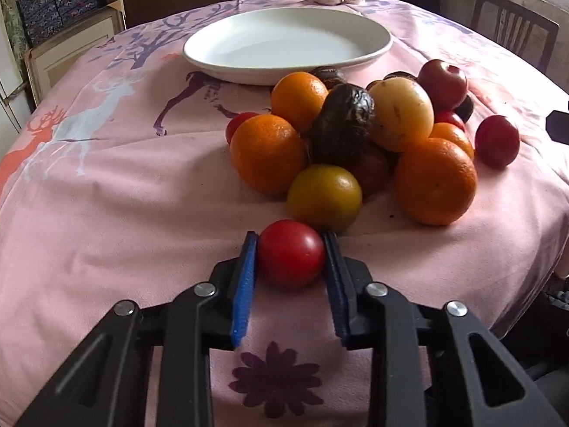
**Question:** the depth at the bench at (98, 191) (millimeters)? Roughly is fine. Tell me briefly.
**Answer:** Approximately 166 mm.

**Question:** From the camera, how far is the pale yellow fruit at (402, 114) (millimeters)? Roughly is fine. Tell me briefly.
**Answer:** Depth: 127 mm.

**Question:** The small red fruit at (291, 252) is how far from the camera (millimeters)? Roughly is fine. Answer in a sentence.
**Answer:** It's roughly 102 mm from the lens.

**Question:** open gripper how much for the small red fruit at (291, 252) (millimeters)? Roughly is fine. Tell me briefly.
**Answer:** 27 mm, roughly.

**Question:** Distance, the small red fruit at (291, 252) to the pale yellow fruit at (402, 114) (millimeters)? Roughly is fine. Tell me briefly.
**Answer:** Straight line: 88 mm.

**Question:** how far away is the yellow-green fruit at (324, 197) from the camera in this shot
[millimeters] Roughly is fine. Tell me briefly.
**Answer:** Looks like 118 mm.

